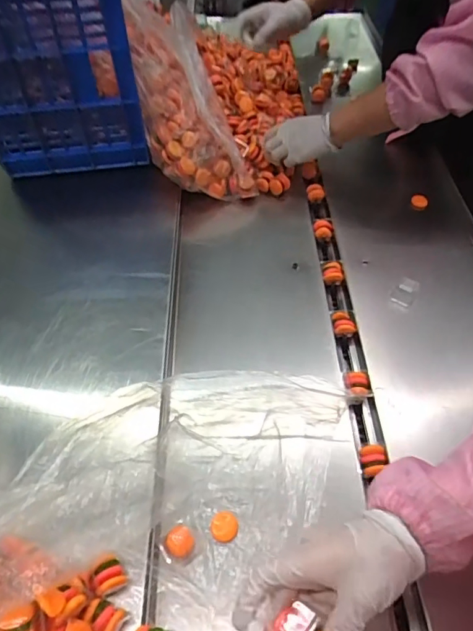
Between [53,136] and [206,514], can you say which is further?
[53,136]

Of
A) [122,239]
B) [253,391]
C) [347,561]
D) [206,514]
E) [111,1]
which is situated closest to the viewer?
[347,561]

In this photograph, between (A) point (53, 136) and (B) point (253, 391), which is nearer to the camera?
(B) point (253, 391)

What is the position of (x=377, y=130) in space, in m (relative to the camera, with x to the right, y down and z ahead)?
(0.241, -0.314, 0.793)

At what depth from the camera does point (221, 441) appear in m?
0.565

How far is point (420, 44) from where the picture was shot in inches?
27.10

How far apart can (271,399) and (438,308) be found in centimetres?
43.5

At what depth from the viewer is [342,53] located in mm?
1442

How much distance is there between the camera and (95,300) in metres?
0.682

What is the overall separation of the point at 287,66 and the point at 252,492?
41.59 inches

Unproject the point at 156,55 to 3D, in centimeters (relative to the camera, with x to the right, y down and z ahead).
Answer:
(-14.6, -47.3, 84.9)

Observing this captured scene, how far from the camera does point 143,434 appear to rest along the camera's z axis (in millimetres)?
551

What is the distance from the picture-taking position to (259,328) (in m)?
0.681

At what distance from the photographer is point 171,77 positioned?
0.822 metres

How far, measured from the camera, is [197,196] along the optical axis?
860 millimetres

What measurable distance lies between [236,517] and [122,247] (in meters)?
0.463

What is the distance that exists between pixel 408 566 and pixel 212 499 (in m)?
0.256

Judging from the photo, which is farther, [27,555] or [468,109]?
[468,109]

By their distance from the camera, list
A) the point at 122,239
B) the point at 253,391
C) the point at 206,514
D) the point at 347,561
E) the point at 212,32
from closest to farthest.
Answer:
1. the point at 347,561
2. the point at 206,514
3. the point at 253,391
4. the point at 122,239
5. the point at 212,32

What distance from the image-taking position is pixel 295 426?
1.876 feet

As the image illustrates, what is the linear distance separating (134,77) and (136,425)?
55.3 centimetres

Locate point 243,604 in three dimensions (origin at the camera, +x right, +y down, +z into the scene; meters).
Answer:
(0.005, 0.204, 0.330)

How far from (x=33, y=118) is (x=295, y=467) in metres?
0.683
